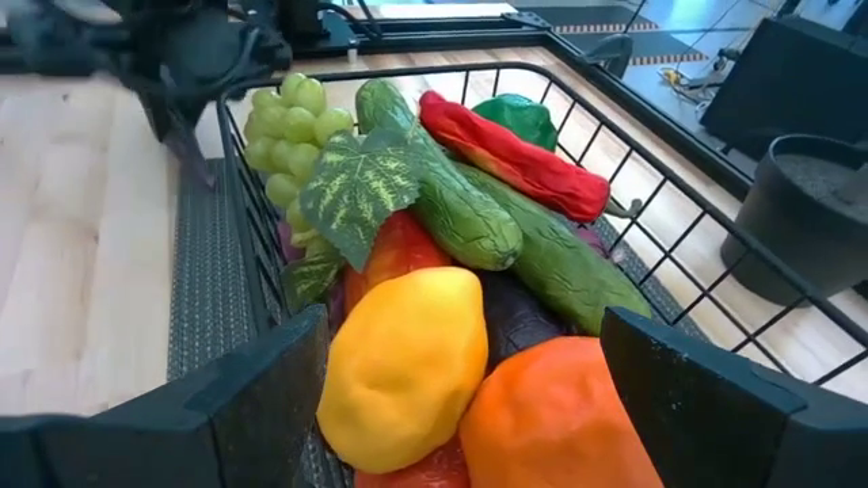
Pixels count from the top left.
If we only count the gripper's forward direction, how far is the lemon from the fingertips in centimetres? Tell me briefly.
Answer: 2.2 centimeters more.
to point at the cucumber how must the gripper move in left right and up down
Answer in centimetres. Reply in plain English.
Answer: 0.3 centimeters left and 0.3 centimeters up in the end effector's frame.
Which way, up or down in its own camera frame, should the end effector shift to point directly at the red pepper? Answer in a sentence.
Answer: Shift up, then it points at the red pepper.
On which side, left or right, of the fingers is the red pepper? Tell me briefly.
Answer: Right, as far as I can tell.
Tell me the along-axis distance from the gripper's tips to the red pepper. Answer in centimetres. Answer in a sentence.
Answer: That'd be 15.7 centimeters.
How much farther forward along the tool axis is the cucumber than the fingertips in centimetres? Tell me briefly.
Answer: Roughly 10.0 centimeters.
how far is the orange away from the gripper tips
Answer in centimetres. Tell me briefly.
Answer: 4.0 centimeters from the fingertips.
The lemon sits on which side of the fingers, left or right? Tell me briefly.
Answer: Left!
